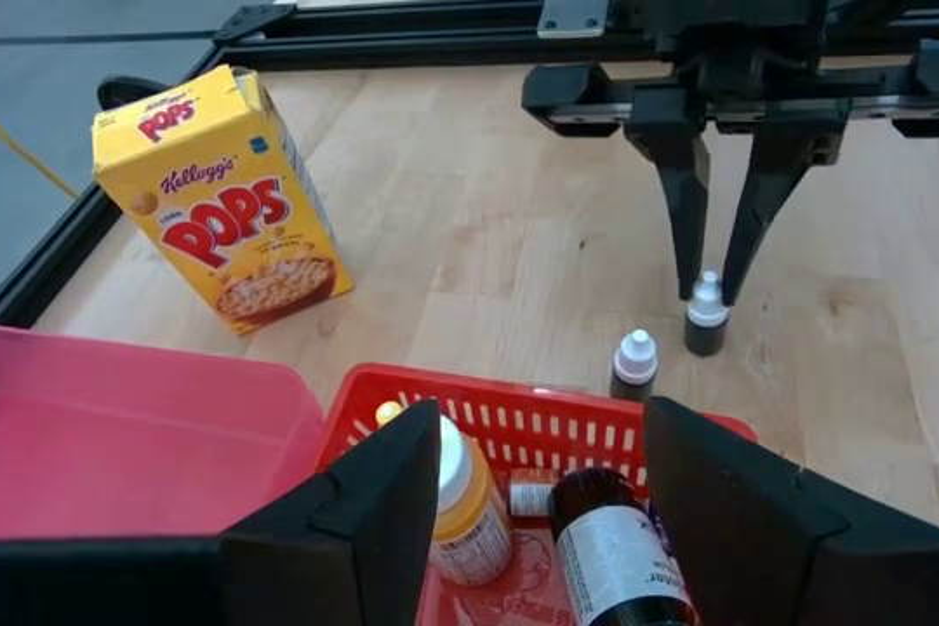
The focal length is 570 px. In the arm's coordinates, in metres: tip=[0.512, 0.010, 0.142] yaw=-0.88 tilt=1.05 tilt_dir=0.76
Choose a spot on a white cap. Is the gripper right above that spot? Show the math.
White cap: pixel (633, 359)
Going straight down, the gripper lands at: (557, 571)
Offset right in the image ~ 0.037 m
Offset up in the image ~ 0.080 m
Image right, in the arm's axes = (cos(yaw), sin(yaw)) = (cos(-0.88), sin(-0.88)) = (0.637, -0.771)
Image up, in the arm's axes = (-sin(yaw), cos(yaw)) = (0.771, 0.637)
Move = offset right * image right + offset up * image up = 0.037 * (0.637, -0.771) + 0.080 * (0.771, 0.637) = (0.085, 0.022) m
Goal = tip + move = (0.512, 0.010) + (0.085, 0.022) = (0.597, 0.032) m
Distance to move = sqrt(0.085**2 + 0.022**2) = 0.088 m
Lined up (within 0.02 m)? 0.088 >= 0.02, so no
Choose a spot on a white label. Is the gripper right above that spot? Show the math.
White label: pixel (618, 566)
Going straight down, the gripper lands at: (557, 571)
Offset right in the image ~ 0.019 m
Offset up in the image ~ -0.002 m
Image right, in the arm's axes = (cos(yaw), sin(yaw)) = (cos(-0.88), sin(-0.88)) = (0.637, -0.771)
Image up, in the arm's axes = (-sin(yaw), cos(yaw)) = (0.771, 0.637)
Move = offset right * image right + offset up * image up = 0.019 * (0.637, -0.771) + (-0.002) * (0.771, 0.637) = (0.011, -0.016) m
Goal = tip + move = (0.512, 0.010) + (0.011, -0.016) = (0.523, -0.006) m
Distance to move = sqrt(0.011**2 + (-0.016)**2) = 0.019 m
Lined up (within 0.02 m)? 0.019 < 0.02, so yes
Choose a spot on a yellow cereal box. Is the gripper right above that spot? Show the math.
Yellow cereal box: pixel (200, 173)
Going straight down, the gripper lands at: (557, 571)
Offset right in the image ~ -0.137 m
Offset up in the image ~ 0.146 m
Image right, in the arm's axes = (cos(yaw), sin(yaw)) = (cos(-0.88), sin(-0.88)) = (0.637, -0.771)
Image up, in the arm's axes = (-sin(yaw), cos(yaw)) = (0.771, 0.637)
Move = offset right * image right + offset up * image up = -0.137 * (0.637, -0.771) + 0.146 * (0.771, 0.637) = (0.025, 0.199) m
Goal = tip + move = (0.512, 0.010) + (0.025, 0.199) = (0.537, 0.209) m
Distance to move = sqrt(0.025**2 + 0.199**2) = 0.201 m
Lined up (within 0.02 m)? 0.201 >= 0.02, so no
